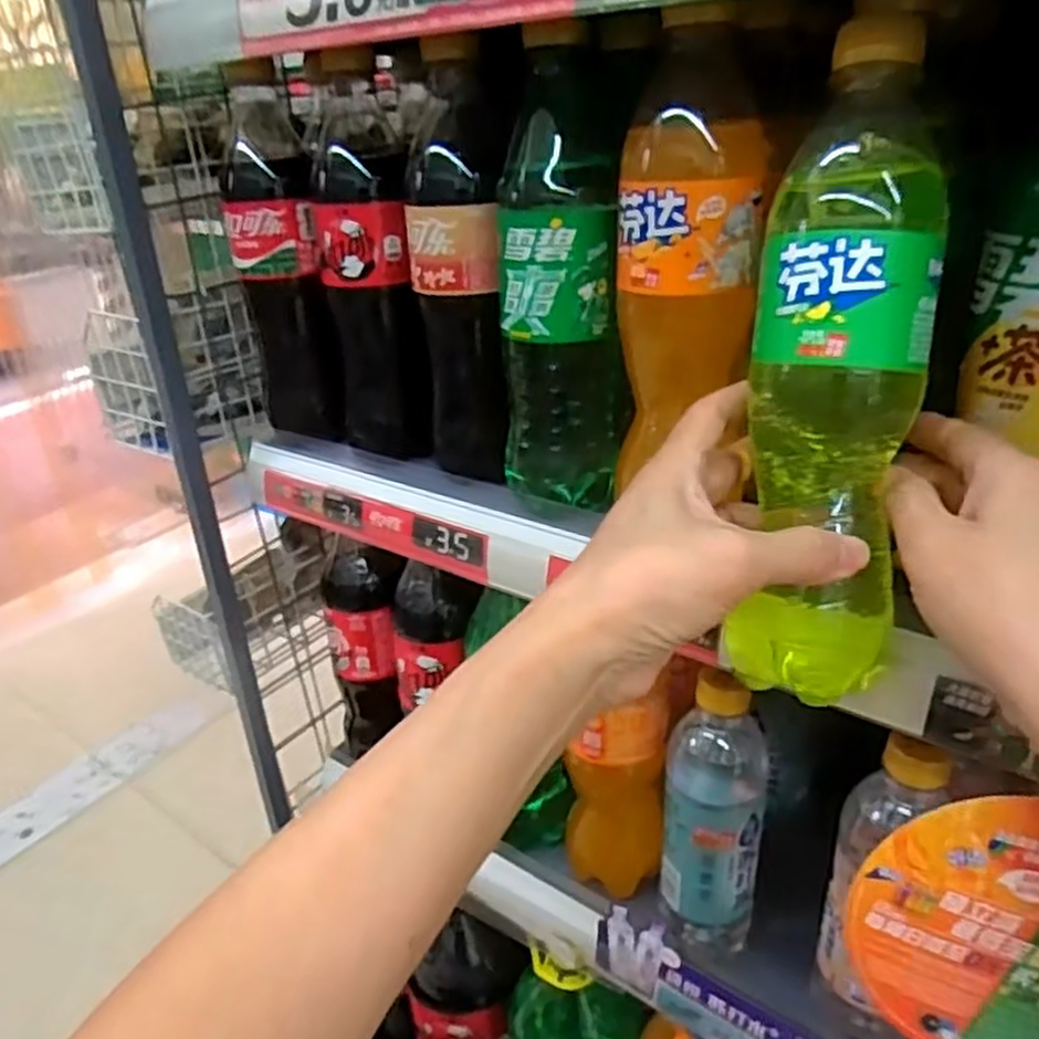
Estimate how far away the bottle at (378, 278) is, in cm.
48.6
